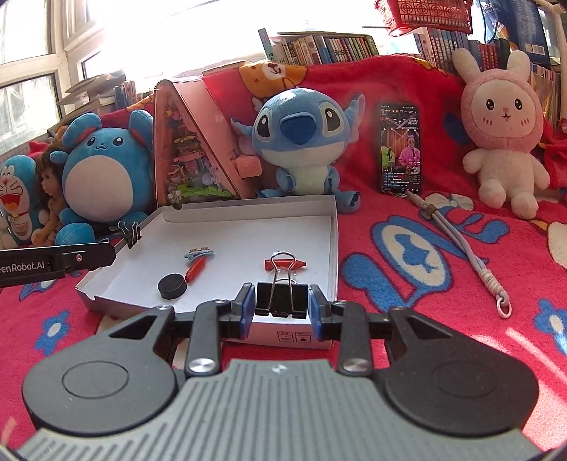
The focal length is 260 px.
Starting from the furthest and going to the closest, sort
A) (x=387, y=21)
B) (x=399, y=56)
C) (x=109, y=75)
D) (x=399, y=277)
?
(x=109, y=75) > (x=387, y=21) > (x=399, y=56) > (x=399, y=277)

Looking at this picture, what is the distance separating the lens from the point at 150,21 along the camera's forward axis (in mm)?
539

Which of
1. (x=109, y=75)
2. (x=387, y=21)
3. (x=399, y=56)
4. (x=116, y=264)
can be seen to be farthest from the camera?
(x=109, y=75)

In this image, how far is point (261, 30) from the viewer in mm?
411

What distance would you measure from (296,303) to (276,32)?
52.1 cm

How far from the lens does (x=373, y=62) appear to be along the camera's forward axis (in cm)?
39.1

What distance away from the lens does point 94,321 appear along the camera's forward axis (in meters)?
0.246

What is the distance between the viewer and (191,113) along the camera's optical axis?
351 mm

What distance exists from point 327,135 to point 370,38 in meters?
0.283

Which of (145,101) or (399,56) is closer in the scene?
(399,56)

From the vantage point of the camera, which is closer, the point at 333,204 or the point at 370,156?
the point at 333,204

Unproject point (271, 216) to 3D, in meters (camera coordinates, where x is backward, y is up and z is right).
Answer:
(-0.401, 0.015, -0.014)

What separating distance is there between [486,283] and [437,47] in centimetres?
44.5

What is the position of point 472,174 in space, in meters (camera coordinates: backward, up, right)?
(-0.379, 0.094, 0.346)

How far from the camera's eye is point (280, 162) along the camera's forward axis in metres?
0.385

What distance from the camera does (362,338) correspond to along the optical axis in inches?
2.70

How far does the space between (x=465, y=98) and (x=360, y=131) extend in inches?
8.41

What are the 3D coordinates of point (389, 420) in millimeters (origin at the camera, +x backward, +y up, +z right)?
(-37, -37, 21)

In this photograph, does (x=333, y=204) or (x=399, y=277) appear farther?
(x=333, y=204)

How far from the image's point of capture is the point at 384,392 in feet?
0.151

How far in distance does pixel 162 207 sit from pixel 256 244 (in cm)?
20.5

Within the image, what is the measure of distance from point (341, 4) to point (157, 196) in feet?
2.002

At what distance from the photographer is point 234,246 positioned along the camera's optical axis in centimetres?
35.1
